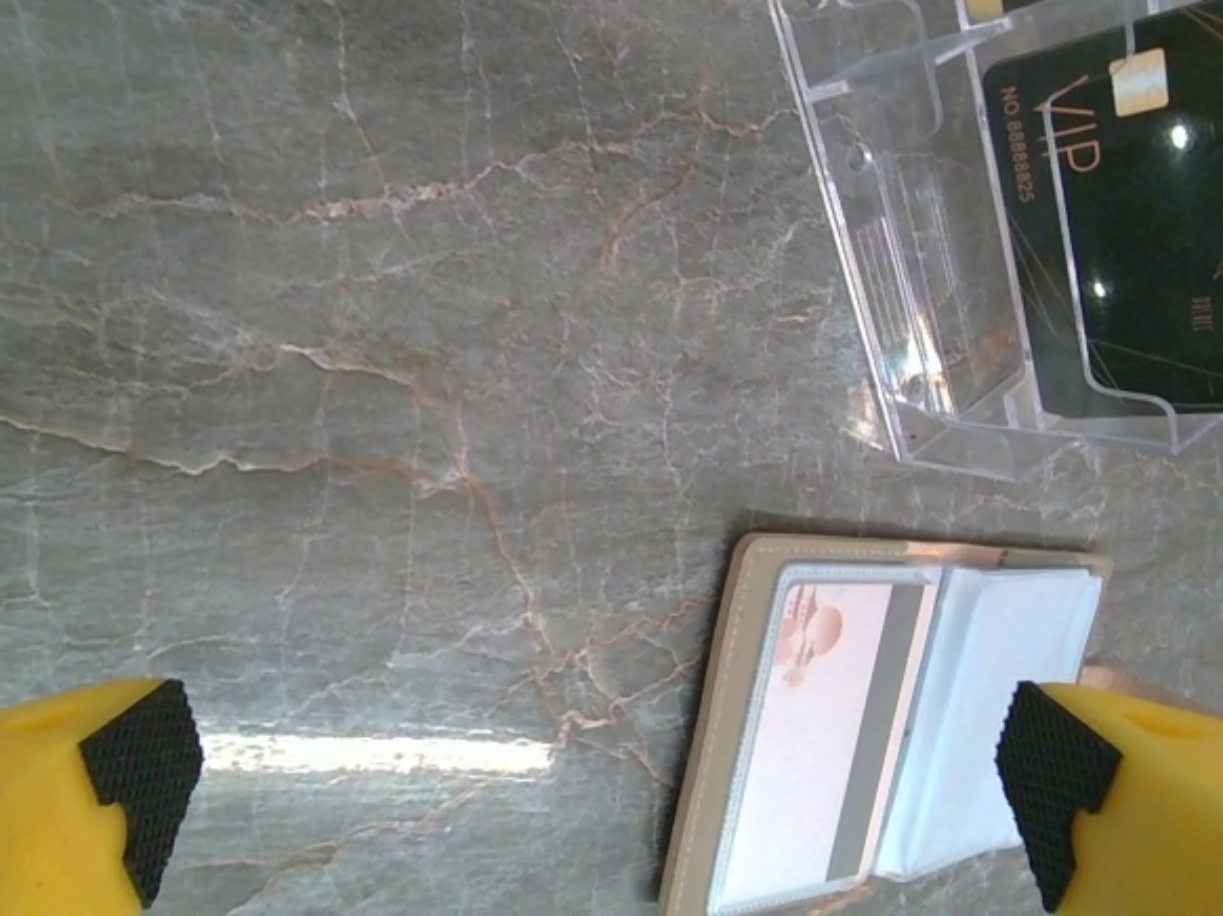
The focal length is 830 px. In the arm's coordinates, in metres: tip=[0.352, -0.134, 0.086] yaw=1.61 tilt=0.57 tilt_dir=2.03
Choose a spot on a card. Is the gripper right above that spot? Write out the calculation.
Card: at (1165, 127)
Going straight down, the gripper lands at: (400, 522)
Gap right in the image ≈ 0.140 m
Gap up in the image ≈ 0.071 m
Image right, in the arm's axes = (cos(yaw), sin(yaw)) = (cos(1.61), sin(1.61)) = (-0.039, 0.999)
Image up, in the arm's axes = (-sin(yaw), cos(yaw)) = (-0.999, -0.039)
Move = gap right · image right + gap up · image up = 0.140 · (-0.039, 0.999) + 0.071 · (-0.999, -0.039) = (-0.076, 0.137) m
New position = tip + move = (0.352, -0.134) + (-0.076, 0.137) = (0.276, 0.003) m
Distance to move = √((-0.076)² + 0.137²) = 0.157 m
Lined up (within 0.02 m)? 0.157 ≥ 0.02, so no
